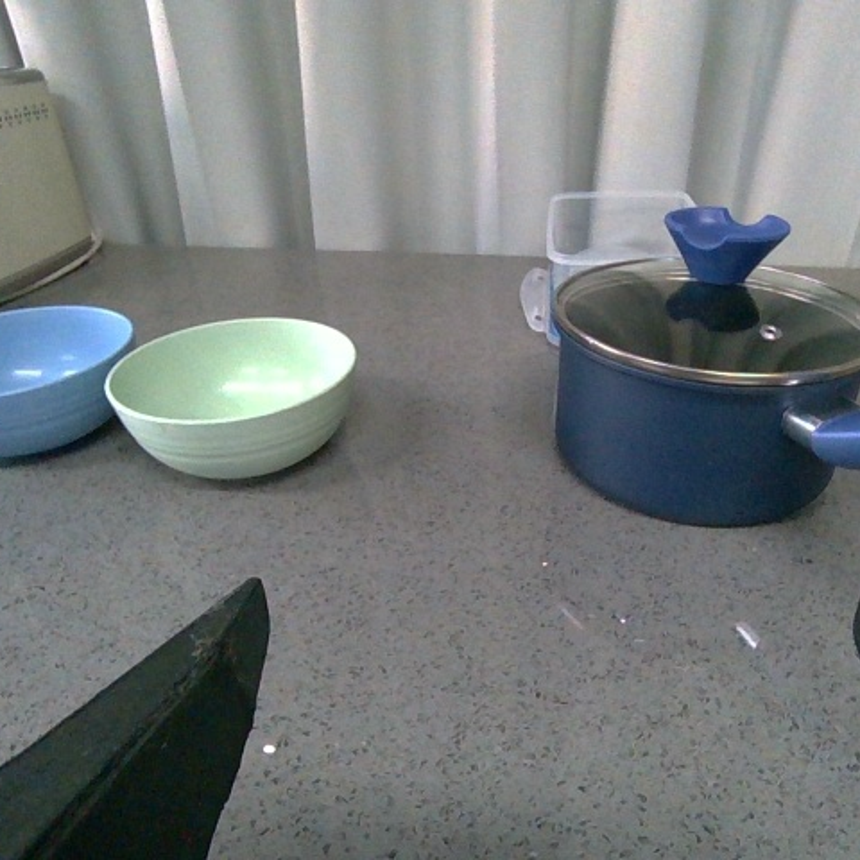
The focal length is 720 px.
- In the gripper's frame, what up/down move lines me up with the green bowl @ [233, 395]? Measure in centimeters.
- It's 13.5 centimeters down in the gripper's frame.
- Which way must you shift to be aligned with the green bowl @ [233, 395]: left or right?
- For the green bowl, it's left.
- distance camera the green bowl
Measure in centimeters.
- The green bowl sits about 45.7 centimeters away.
